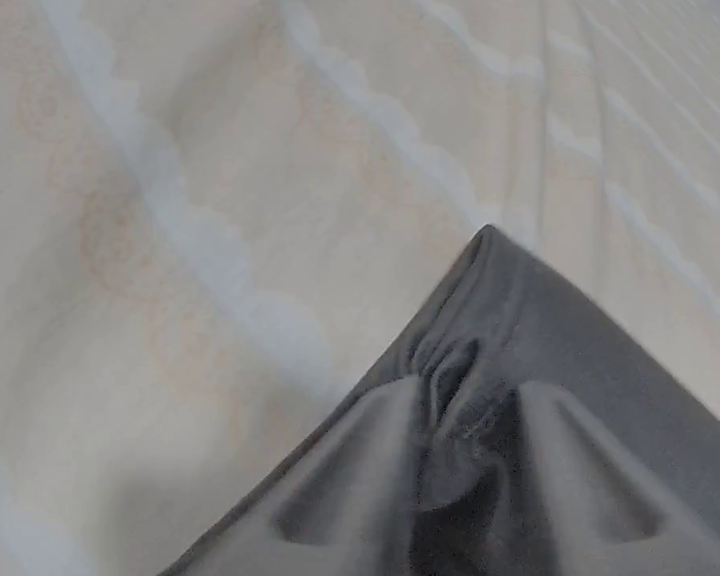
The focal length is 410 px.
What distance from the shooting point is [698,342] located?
5.78 inches

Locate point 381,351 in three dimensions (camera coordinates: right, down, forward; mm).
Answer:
(5, 17, 114)

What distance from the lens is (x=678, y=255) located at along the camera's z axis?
162mm

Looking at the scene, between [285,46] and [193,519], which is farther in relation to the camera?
[285,46]

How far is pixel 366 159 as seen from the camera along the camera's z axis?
0.433 feet

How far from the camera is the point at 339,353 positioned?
0.364ft

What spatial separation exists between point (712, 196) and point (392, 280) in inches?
8.75

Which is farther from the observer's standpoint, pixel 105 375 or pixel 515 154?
pixel 515 154

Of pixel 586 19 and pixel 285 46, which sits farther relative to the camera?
pixel 586 19

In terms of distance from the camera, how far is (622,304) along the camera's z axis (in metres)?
0.14

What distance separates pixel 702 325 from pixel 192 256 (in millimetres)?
202

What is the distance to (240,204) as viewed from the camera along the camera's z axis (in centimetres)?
11.6

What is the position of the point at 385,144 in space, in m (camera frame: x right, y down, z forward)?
(0.008, -0.048, 0.136)

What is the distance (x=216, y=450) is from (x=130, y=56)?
0.12 meters

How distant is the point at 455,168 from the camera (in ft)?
0.46

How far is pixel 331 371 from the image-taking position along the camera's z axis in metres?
0.11

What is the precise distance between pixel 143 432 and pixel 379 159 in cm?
10.1

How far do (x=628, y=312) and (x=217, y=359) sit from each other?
5.55 inches

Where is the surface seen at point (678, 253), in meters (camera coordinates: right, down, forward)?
(0.150, -0.009, 0.162)

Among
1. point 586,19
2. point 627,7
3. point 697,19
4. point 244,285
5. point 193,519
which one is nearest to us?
point 193,519

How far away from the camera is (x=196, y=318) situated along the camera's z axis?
103 millimetres

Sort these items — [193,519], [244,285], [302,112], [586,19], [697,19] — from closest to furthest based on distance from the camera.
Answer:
[193,519], [244,285], [302,112], [586,19], [697,19]

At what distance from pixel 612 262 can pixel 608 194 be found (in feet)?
0.12
